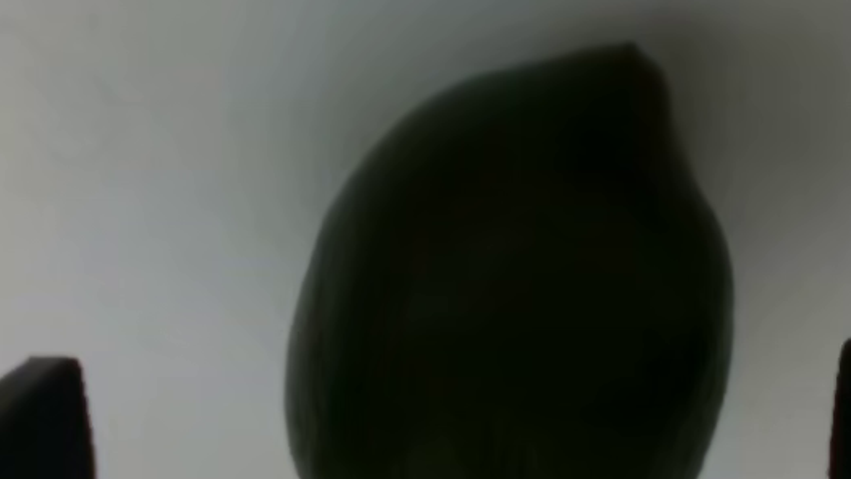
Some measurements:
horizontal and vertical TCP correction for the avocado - 8 millimeters to the right, 1 millimeter up
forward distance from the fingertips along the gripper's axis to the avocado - 8 millimeters
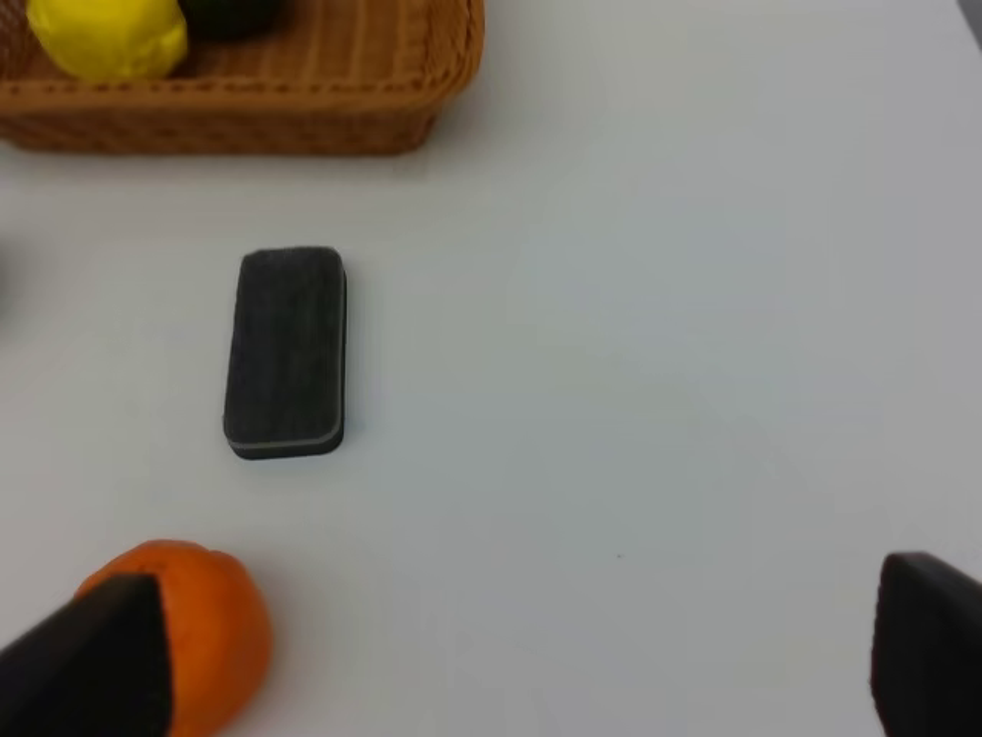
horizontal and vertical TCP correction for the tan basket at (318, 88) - 75 millimeters to the left, 26 millimeters up
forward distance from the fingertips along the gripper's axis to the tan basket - 363 millimeters
